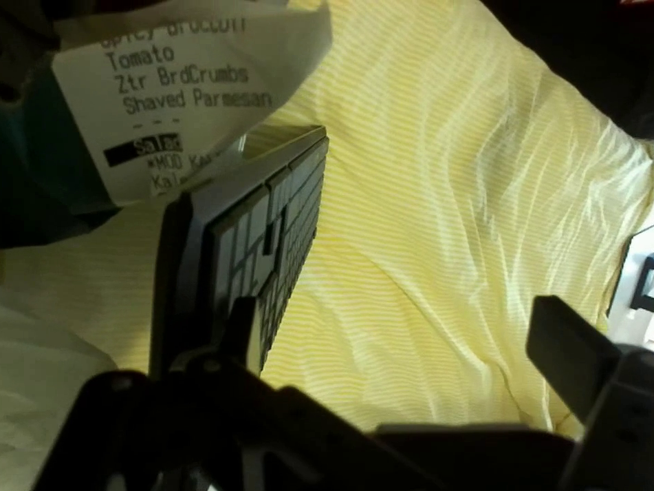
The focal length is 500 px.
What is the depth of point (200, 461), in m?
0.108
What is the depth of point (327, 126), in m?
0.519
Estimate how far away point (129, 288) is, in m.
0.442
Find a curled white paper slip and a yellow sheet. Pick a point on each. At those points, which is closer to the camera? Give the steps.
Curled white paper slip: at (190, 67), depth ≈ 13.6 cm
Yellow sheet: at (493, 190), depth ≈ 72.5 cm
Depths: 13.6 < 72.5
Answer: curled white paper slip
